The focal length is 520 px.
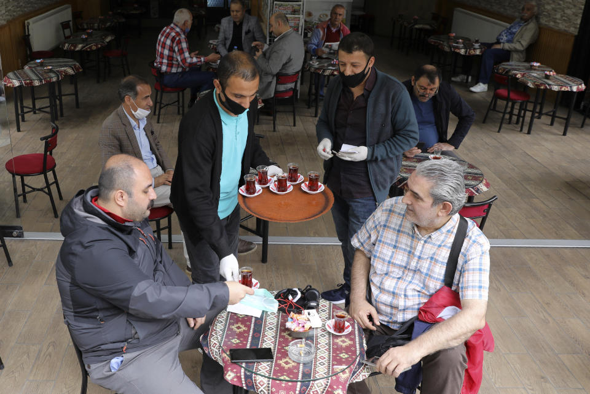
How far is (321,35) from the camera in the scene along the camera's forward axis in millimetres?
8414

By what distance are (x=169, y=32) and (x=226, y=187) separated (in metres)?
4.62

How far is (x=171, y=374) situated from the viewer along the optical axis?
2246mm

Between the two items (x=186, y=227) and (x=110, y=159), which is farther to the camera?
(x=186, y=227)

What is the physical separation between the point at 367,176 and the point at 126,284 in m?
1.74

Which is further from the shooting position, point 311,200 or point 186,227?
point 311,200

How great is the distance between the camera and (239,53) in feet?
8.00

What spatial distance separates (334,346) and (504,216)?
3410 millimetres

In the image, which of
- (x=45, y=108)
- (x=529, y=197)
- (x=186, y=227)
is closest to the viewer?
(x=186, y=227)

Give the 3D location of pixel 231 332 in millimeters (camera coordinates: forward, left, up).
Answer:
(2211, 273, -581)

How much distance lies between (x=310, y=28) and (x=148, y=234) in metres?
7.97

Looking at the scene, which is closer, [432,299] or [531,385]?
[432,299]

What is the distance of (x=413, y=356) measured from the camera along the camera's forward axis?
7.13 ft

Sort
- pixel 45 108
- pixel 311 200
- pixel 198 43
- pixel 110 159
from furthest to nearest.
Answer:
pixel 198 43 > pixel 45 108 > pixel 311 200 > pixel 110 159

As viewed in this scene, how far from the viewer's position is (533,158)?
6.55 m

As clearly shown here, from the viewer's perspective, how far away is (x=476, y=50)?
9.20 meters

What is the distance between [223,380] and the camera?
2.58 metres

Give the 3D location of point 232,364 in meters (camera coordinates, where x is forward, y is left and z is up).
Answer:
(2.04, 0.25, -0.66)

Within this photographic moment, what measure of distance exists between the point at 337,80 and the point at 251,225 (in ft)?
5.91

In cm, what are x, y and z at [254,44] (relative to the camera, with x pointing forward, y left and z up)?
(737, 58, 218)

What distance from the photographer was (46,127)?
671 cm

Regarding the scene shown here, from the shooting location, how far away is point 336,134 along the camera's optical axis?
335cm

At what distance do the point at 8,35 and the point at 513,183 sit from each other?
7.83 meters
